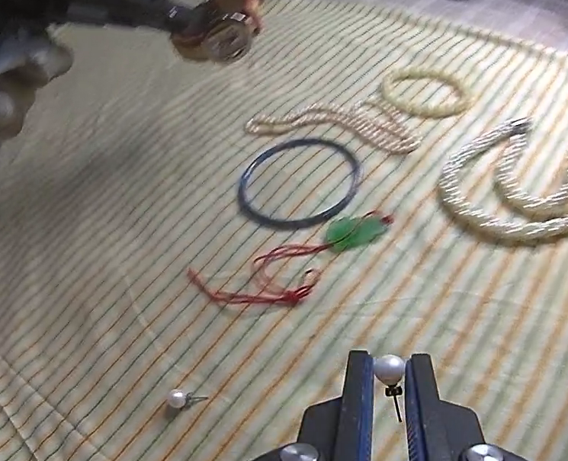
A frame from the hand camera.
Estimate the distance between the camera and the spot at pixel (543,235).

21.1 centimeters

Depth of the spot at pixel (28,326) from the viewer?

25.2 centimeters

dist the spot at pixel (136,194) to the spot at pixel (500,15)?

34.6 centimeters

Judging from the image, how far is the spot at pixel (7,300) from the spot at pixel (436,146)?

29.2 centimeters

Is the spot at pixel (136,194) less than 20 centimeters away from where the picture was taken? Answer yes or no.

No

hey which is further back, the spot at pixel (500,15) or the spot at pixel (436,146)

The spot at pixel (500,15)

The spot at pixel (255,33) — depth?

26.5 centimeters

